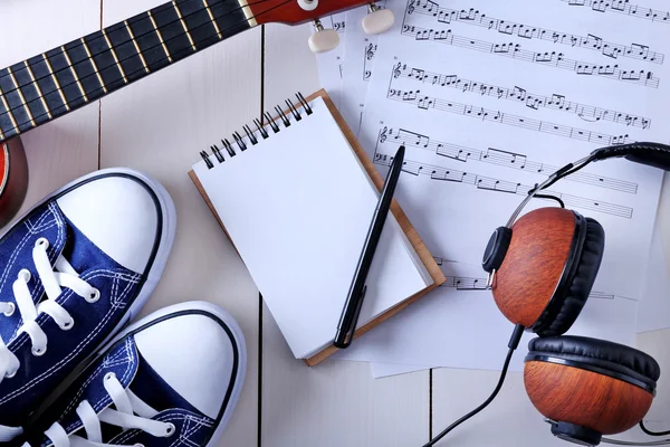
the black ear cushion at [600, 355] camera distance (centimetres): 60.5
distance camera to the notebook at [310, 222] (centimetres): 72.1
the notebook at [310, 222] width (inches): 4.7
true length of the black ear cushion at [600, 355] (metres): 0.076
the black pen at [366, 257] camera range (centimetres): 70.7
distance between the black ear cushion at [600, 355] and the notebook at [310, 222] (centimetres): 21.6
